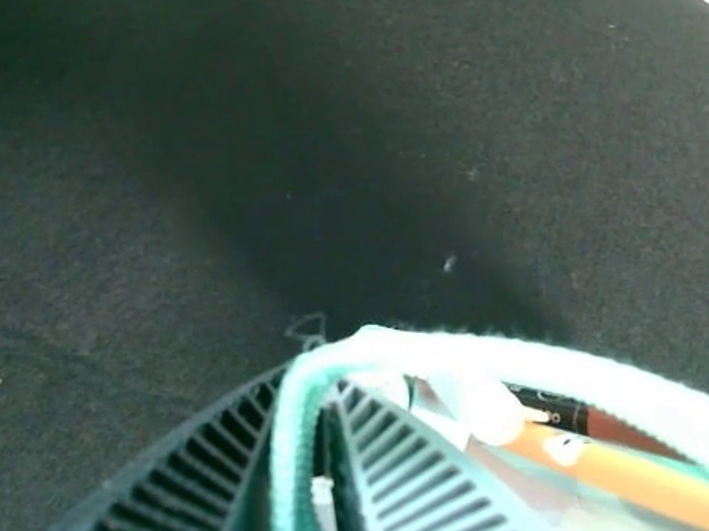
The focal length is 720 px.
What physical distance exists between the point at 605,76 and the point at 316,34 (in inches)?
3.75

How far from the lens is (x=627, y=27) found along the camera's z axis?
23.7cm

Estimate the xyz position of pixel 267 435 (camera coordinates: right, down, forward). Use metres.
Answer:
(-0.015, 0.029, 0.122)

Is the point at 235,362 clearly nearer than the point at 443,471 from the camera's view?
No

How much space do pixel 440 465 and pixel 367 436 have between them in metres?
0.012

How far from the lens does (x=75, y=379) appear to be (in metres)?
0.218

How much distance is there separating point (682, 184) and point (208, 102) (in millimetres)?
158

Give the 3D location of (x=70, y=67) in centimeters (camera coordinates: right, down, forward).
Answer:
(-8.3, -5.8, 21.2)

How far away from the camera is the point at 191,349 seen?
0.222 m

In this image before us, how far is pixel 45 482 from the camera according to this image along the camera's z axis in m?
0.218

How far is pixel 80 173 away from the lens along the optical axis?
0.703ft

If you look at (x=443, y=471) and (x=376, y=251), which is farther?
(x=376, y=251)

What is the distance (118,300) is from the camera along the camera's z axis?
0.717 feet

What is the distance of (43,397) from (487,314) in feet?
0.459

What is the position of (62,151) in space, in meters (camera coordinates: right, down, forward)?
(-0.086, -0.034, 0.213)

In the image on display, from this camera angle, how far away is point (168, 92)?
0.216 metres

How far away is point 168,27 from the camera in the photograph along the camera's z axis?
215 mm

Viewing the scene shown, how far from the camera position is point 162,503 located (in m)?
0.098

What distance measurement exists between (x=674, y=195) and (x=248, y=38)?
149mm

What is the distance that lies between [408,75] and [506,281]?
0.074 meters
